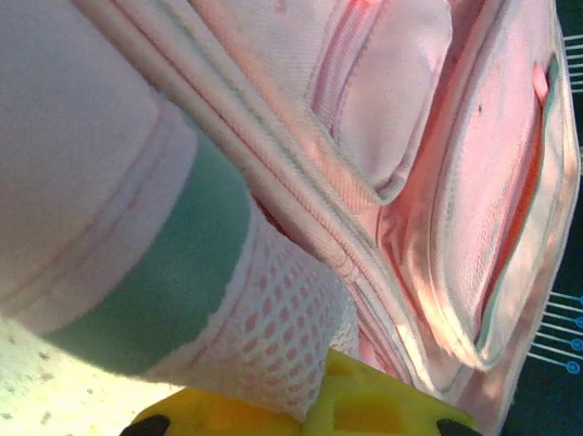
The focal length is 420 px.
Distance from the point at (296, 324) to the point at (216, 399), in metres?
0.019 m
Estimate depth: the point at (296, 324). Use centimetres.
6.3 cm
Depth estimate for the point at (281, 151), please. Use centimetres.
8.9 cm
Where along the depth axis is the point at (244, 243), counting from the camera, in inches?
2.4 in
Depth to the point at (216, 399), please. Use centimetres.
6.7 cm
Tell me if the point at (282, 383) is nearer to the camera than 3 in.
yep
